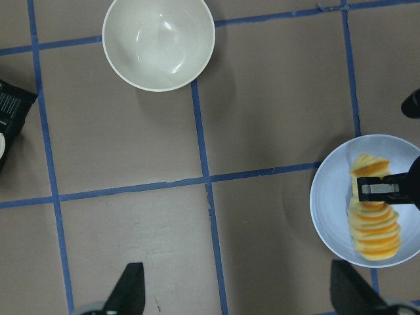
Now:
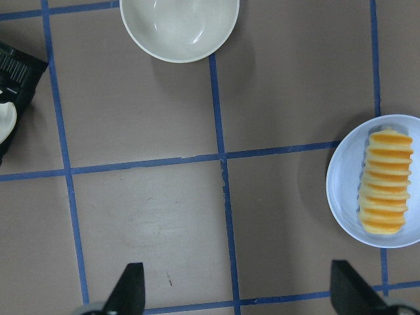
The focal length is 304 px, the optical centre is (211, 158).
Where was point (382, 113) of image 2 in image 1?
[362, 133]
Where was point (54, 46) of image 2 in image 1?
[43, 79]
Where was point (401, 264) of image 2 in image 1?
[391, 284]
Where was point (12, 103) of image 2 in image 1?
[1, 133]
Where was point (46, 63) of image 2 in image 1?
[36, 95]
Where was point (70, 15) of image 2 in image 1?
[58, 49]
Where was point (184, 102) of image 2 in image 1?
[168, 128]
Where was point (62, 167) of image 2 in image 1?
[50, 194]
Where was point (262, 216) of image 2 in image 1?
[249, 238]
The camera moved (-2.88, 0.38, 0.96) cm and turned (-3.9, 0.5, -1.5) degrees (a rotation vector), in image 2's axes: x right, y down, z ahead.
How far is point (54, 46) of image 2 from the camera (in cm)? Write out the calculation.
Match in image 1: (43, 79)
Lens distortion: small
With the camera's turn undone = (43, 79) rotated by (3.9, -0.5, 1.5) degrees = (38, 51)
Disparity in x = 38 - 54 = -16 px
Pixels from centre = 38 - 211 = -173 px
Depth = (focal length · move right - pixels from centre · move ahead) / disparity = (304 · (-2.88) - (-173) · 0.96) / (-16) = (-875.52 - (-166.08)) / (-16) = -709.44 / (-16) = 44.3 cm
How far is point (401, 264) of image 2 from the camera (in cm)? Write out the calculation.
Match in image 1: (391, 284)
Lens distortion: small
With the camera's turn undone = (391, 284) rotated by (3.9, -0.5, 1.5) degrees = (380, 264)
Disparity in x = 380 - 401 = -21 px
Pixels from centre = 380 - 211 = 169 px
Depth = (focal length · move right - pixels from centre · move ahead) / disparity = (304 · (-2.88) - 169 · 0.96) / (-21) = (-875.52 - 162.24) / (-21) = -1037.76 / (-21) = 49.4 cm
